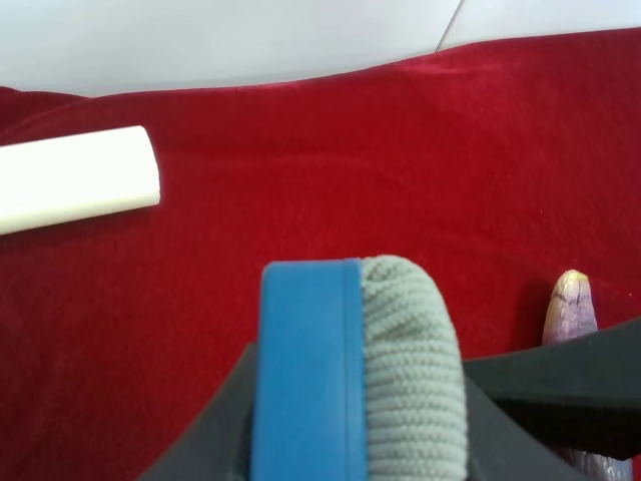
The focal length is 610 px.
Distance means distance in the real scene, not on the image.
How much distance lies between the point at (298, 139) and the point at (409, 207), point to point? Somewhere around 0.097 meters.
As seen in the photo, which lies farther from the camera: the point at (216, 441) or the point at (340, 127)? My answer is the point at (340, 127).
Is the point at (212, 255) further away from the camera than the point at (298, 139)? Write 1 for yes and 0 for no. 0
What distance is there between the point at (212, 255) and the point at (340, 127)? Approximately 0.156 meters.
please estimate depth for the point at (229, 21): I'd estimate 0.452 meters.
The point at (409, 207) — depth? I'd say 0.455 meters.
